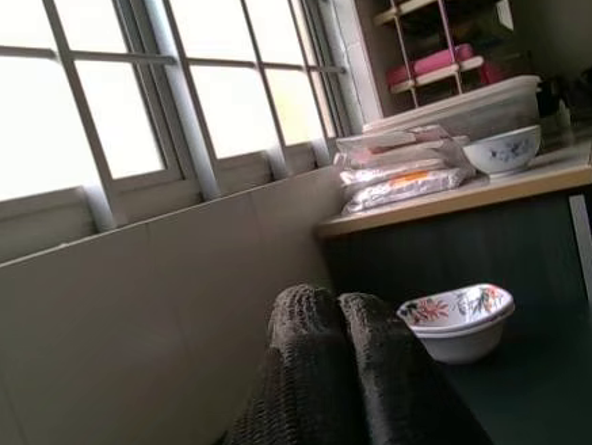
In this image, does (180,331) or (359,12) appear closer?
(180,331)

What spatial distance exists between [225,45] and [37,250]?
52.8 cm

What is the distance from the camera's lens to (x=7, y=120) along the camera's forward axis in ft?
1.884

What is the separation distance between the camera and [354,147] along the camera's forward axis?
964mm

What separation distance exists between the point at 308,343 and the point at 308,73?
1.123m

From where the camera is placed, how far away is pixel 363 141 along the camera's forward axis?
0.951 metres

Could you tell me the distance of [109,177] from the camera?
628 millimetres

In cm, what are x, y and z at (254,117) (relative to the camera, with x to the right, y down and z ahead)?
(-7.3, -18.1, 97.4)

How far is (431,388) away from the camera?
0.066 m

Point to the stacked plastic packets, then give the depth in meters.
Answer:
(394, 175), 0.912 meters

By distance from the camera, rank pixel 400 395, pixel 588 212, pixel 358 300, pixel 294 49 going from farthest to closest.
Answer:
1. pixel 294 49
2. pixel 588 212
3. pixel 358 300
4. pixel 400 395

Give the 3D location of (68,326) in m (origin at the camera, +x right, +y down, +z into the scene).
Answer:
(-0.195, 0.089, 0.468)

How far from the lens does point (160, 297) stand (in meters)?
0.568

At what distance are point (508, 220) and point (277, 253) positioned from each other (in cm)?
32.6

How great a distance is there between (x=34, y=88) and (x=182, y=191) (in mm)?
240

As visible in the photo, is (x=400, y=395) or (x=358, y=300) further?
(x=358, y=300)

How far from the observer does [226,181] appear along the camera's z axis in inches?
34.23

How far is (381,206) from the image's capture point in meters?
0.873
